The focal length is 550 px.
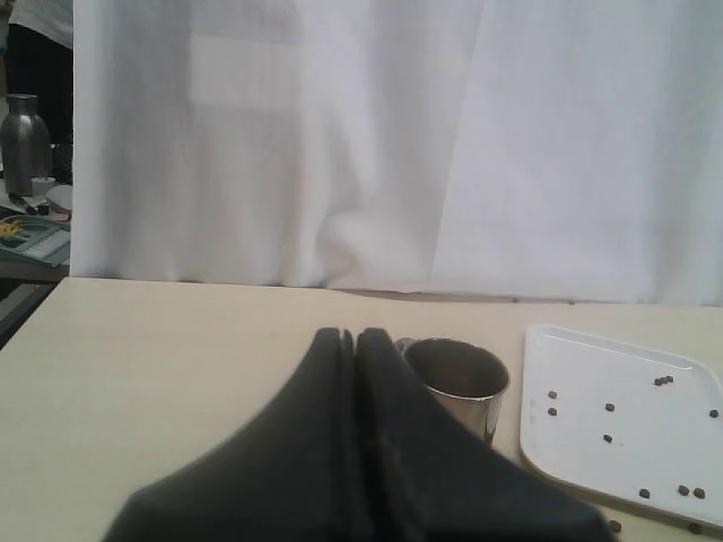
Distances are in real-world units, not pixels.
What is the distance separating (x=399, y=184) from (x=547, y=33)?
236 millimetres

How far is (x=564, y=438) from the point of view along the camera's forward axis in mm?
479

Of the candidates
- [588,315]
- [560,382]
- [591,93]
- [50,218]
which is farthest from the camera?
[50,218]

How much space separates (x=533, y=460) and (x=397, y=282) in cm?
30.1

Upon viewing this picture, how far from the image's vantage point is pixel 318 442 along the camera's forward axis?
72 millimetres

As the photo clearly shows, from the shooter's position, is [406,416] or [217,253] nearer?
[406,416]

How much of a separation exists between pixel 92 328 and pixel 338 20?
0.410 m

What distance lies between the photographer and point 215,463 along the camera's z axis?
6.6 cm

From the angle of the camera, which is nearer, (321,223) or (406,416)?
(406,416)

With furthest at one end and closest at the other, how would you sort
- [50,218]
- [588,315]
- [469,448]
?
[50,218], [588,315], [469,448]

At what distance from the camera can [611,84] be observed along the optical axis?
0.662 m

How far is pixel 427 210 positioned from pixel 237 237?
0.232 metres

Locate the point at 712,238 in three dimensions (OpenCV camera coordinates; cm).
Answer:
(47.1, -0.9, 75.0)

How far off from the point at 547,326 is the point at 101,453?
480mm

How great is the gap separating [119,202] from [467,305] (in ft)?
1.432

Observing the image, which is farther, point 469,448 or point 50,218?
point 50,218

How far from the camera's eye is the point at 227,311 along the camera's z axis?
0.633 m

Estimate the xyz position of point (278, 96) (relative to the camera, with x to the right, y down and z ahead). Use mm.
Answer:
(-89, -164, 614)

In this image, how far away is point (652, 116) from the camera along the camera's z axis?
2.235ft

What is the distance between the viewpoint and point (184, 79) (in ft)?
1.967

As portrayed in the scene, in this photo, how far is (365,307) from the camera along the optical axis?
2.214 feet

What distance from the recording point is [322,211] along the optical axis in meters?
0.670

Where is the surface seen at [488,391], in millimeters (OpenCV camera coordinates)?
(100, 113, 432)
